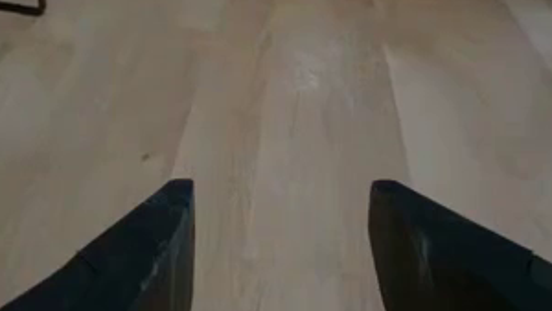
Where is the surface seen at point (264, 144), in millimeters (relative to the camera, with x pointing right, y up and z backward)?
(-7, 7, -337)

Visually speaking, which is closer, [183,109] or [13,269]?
[13,269]

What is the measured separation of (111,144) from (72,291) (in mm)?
261

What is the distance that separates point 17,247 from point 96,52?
0.570ft

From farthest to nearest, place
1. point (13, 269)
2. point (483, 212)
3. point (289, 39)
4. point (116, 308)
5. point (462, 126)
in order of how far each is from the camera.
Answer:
point (289, 39), point (462, 126), point (483, 212), point (13, 269), point (116, 308)

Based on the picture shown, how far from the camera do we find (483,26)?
1.662 feet

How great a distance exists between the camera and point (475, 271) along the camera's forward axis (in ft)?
0.24

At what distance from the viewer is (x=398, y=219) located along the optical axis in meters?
0.09

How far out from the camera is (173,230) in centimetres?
8.3

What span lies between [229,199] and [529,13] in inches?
15.00

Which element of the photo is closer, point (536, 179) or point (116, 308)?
point (116, 308)

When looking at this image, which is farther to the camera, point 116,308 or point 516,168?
point 516,168

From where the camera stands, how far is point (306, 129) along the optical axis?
354mm

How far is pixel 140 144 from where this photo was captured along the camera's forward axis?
1.052 ft

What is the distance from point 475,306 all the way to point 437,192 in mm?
261

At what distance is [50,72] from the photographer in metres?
0.36

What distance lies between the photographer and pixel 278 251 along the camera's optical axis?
0.28 m

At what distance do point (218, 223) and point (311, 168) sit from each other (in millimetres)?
68

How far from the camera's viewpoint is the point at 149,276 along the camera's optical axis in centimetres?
7.0

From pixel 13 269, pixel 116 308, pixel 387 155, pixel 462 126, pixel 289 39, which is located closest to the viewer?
pixel 116 308

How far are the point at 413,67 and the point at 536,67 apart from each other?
10.2 centimetres

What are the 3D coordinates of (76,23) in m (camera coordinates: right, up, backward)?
(-0.145, 0.096, -0.417)

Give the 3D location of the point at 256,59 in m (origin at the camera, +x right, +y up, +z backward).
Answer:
(-0.014, 0.067, -0.412)
